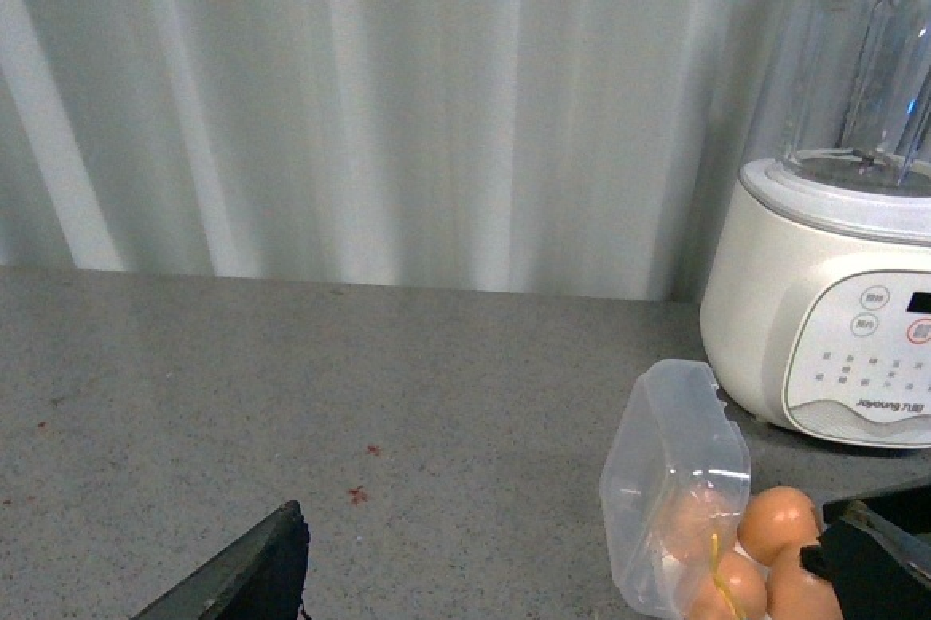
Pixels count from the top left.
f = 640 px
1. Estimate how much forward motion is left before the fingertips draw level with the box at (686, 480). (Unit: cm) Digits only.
12.7
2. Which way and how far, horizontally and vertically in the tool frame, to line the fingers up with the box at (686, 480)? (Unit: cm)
6.3 to the right, 9.0 down
